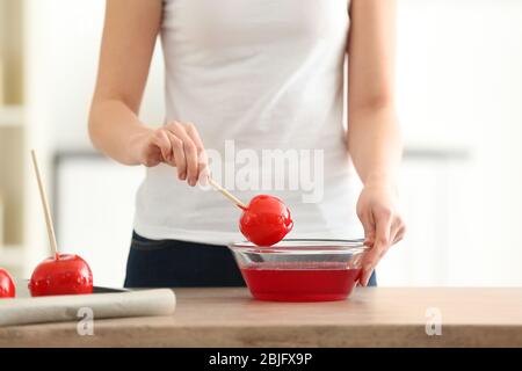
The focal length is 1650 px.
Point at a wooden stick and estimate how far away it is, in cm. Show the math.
Position in the image: (45, 206)
Endpoints: (33, 150), (57, 257)
Size in the image = √((57 - 33)² + (257 - 150)²) = 110 px
Real size ≈ 13.5 cm
Distance = focal length × real size / size in the image = 1650 × 13.5 / 110 = 202.5 cm
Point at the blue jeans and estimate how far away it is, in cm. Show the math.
Position in the image: (182, 264)
Endpoints: (127, 262), (375, 281)
Size in the image = √((375 - 127)² + (281 - 262)²) = 249 px
Real size ≈ 34.7 cm
Distance = focal length × real size / size in the image = 1650 × 34.7 / 249 = 229.9 cm
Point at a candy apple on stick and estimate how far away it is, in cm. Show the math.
Position in the image: (59, 262)
Endpoints: (31, 151), (66, 293)
Size in the image = √((66 - 31)² + (293 - 151)²) = 146 px
Real size ≈ 17.7 cm
Distance = focal length × real size / size in the image = 1650 × 17.7 / 146 = 200.0 cm
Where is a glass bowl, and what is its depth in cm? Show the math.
Position in the image: (301, 269)
Endpoints: (240, 269), (360, 268)
Size in the image = √((360 - 240)² + (269 - 268)²) = 120 px
Real size ≈ 14.8 cm
Distance = focal length × real size / size in the image = 1650 × 14.8 / 120 = 203.5 cm
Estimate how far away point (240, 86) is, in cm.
232.3
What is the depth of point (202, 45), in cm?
232.8
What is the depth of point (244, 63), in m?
2.323
